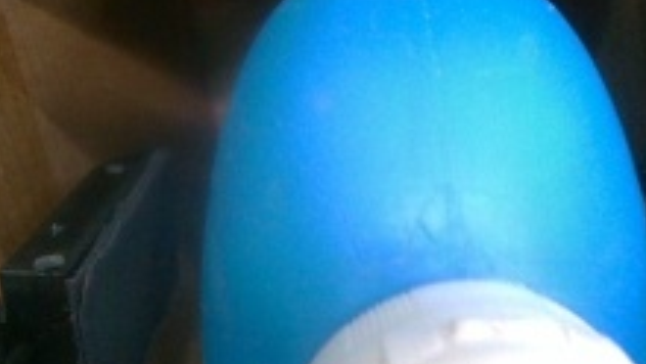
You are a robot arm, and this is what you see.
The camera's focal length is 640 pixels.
Comparing the point at 95,104 with the point at 480,268, the nearer to the camera is the point at 480,268.
Of the point at 89,22 and the point at 632,89, the one sitting further away is the point at 89,22.
The distance from the point at 60,98 to the point at 480,268 is 66 mm.
Between the point at 51,22 and the point at 136,118, the greater distance from the camera belongs to the point at 136,118.
As far as I can tell, the point at 60,98 is 95 mm from the camera.
The point at 95,104 and the point at 51,22 sit about 16 mm from each other.
